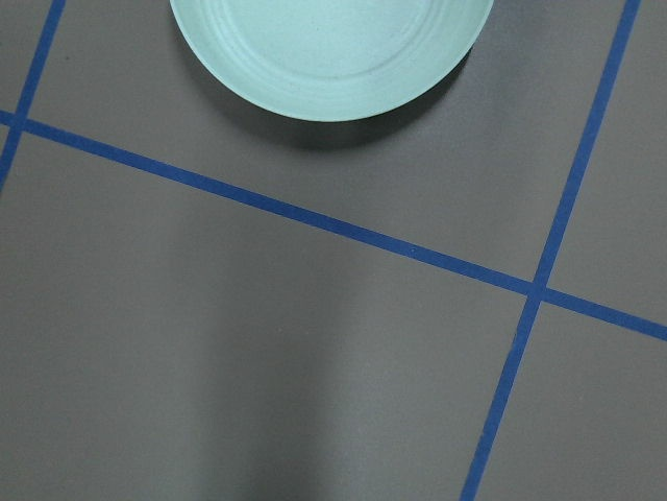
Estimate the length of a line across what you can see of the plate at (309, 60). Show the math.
Physical size ≈ 17.5 cm
Opposite edges: (201, 61), (460, 61)
Size in the image = 460 − 201 = 259 px
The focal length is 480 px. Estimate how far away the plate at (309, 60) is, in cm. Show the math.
Depth = focal length × physical size / size in the image = 480 × 17.5 / 259 = 32.4 cm
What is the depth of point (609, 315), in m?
0.347
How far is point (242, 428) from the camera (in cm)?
35.8
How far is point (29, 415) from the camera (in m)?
0.364
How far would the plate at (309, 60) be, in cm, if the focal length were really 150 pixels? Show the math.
Depth = focal length × physical size / size in the image = 150 × 17.5 / 259 = 10.1 cm
